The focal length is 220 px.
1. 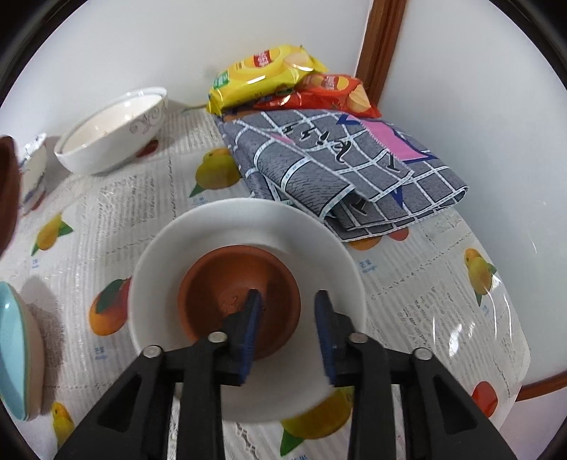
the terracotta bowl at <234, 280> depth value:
13 centimetres.
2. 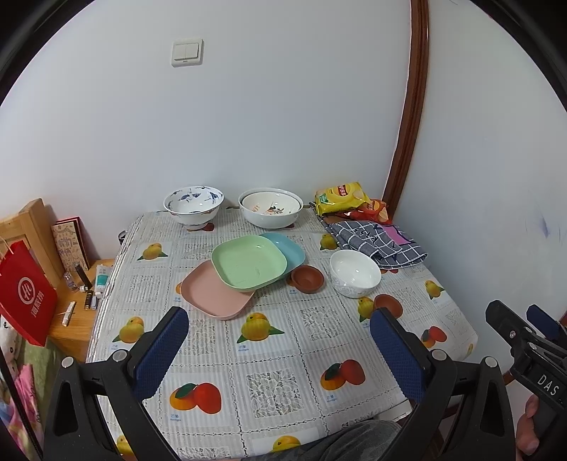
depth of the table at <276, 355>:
34 centimetres.
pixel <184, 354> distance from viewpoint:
31 centimetres.
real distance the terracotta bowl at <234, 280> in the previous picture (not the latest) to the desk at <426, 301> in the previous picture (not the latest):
17 centimetres.
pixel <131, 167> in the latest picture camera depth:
55 centimetres.
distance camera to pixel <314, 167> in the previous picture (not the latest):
15 centimetres.
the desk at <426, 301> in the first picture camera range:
17 centimetres.
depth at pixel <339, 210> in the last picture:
71 centimetres.
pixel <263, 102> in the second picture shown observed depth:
55 centimetres.
